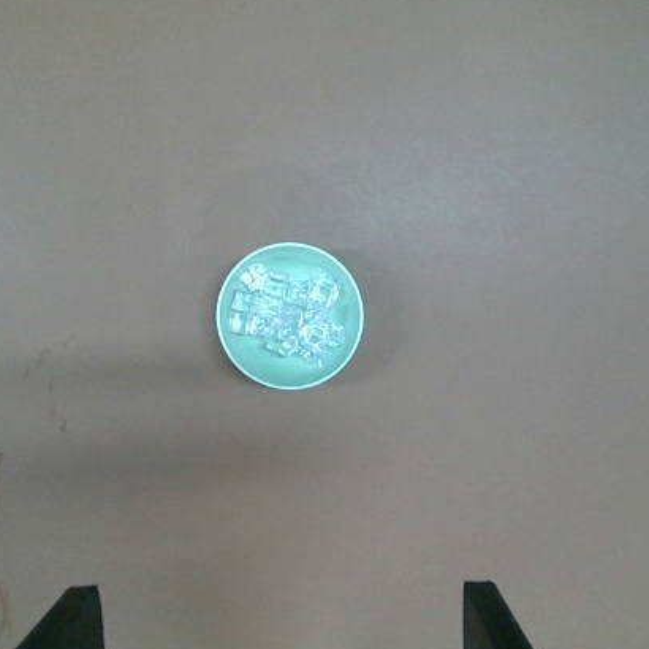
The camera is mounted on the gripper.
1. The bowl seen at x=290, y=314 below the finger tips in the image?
No.
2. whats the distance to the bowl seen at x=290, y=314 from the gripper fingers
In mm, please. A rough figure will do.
The distance from the fingertips to the bowl is 443 mm.
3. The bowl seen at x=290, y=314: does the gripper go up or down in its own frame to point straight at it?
For pointing at the bowl seen at x=290, y=314, the required vertical shift in the gripper frame is up.
